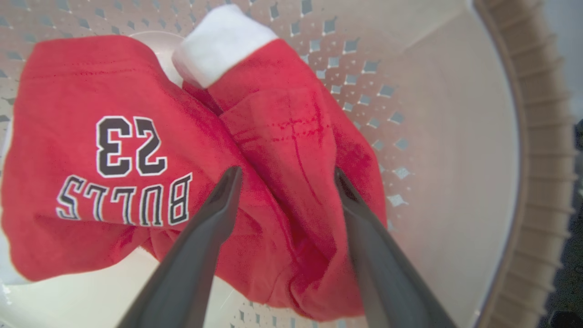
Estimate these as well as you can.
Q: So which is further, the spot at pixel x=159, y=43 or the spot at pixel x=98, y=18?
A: the spot at pixel x=159, y=43
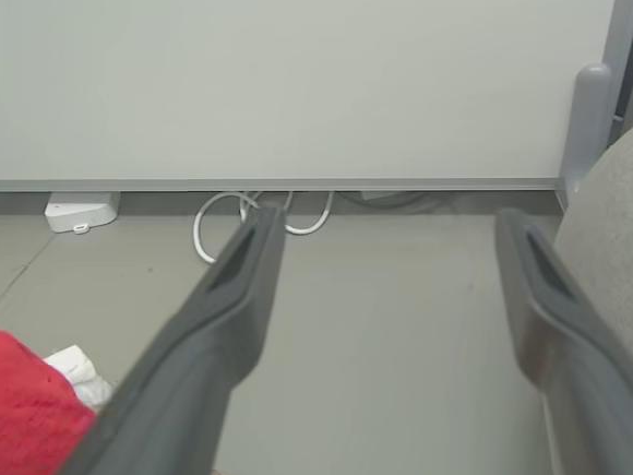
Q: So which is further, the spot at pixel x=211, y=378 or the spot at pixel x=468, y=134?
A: the spot at pixel x=468, y=134
